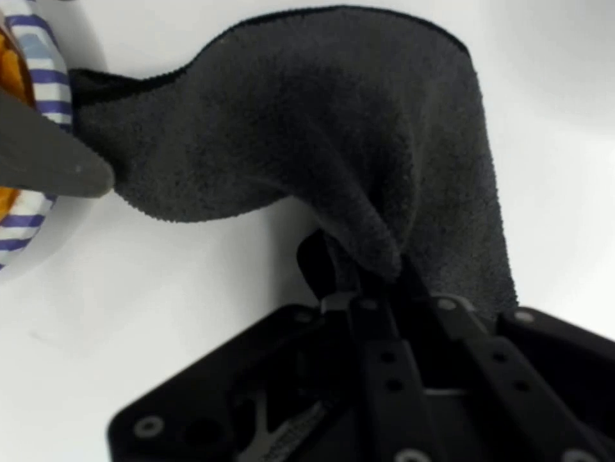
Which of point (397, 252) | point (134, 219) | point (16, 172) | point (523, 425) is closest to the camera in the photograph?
point (523, 425)

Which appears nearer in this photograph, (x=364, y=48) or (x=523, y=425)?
(x=523, y=425)

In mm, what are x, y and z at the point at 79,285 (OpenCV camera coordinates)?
(-105, 25, 212)

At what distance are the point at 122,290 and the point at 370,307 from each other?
13.5 cm

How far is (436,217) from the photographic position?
0.16 metres

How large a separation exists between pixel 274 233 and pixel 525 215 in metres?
0.12

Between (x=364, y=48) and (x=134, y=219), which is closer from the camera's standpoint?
(x=364, y=48)

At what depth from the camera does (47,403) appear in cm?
21.7

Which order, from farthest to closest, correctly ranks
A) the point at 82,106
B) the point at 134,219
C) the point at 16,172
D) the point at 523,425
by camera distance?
the point at 134,219
the point at 82,106
the point at 16,172
the point at 523,425

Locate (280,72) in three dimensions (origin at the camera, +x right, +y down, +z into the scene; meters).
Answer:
(-0.008, -0.048, 0.143)

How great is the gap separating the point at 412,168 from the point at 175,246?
0.386ft

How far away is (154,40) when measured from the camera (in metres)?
0.20

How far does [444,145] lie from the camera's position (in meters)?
0.16

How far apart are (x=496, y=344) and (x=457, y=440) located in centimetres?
2.7

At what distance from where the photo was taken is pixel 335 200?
5.49 inches

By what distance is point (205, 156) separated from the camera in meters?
0.15

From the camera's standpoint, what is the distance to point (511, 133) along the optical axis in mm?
220

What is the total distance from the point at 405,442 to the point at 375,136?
0.10 meters

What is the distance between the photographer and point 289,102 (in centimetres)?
14.3

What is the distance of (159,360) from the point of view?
0.718 feet

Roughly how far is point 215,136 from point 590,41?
0.589ft

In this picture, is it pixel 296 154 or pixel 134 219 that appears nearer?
pixel 296 154

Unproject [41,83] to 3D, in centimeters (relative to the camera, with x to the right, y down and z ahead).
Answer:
(-9.8, -5.4, 17.0)
